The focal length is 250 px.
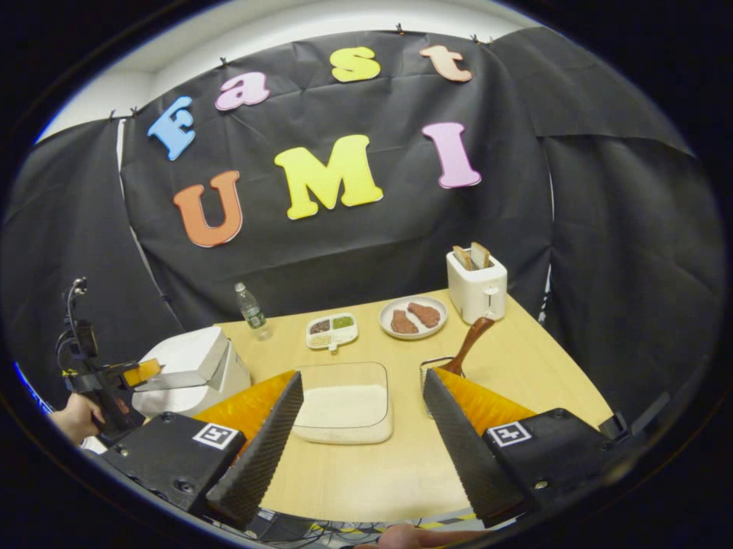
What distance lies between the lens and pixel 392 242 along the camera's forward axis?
0.906 m

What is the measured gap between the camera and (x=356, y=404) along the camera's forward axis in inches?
17.76

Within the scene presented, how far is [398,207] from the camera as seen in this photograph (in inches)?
34.14

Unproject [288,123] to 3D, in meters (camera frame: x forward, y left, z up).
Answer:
(0.719, 0.290, 0.653)

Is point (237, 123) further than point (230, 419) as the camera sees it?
Yes

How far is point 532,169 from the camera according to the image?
0.770 m

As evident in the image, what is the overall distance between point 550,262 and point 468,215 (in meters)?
0.512

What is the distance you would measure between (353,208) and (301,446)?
2.752 feet

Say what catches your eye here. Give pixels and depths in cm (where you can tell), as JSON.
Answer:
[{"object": "table", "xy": [527, 365], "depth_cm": 43.7}, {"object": "wooden spoon", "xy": [469, 344], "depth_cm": 37.1}, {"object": "wire chopstick holder", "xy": [427, 386]}]

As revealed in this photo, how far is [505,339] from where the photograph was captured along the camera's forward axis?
1.783 ft

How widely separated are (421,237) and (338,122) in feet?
1.963

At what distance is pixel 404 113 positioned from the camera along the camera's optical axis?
72.7 cm

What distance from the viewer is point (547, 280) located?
3.153ft

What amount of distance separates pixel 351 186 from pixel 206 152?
61.9 centimetres

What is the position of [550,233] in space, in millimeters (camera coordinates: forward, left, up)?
(867, -844, 217)

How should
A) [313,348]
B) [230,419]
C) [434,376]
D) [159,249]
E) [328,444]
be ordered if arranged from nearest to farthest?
[230,419], [434,376], [328,444], [313,348], [159,249]

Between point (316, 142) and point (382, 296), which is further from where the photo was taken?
point (382, 296)

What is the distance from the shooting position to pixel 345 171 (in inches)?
32.27
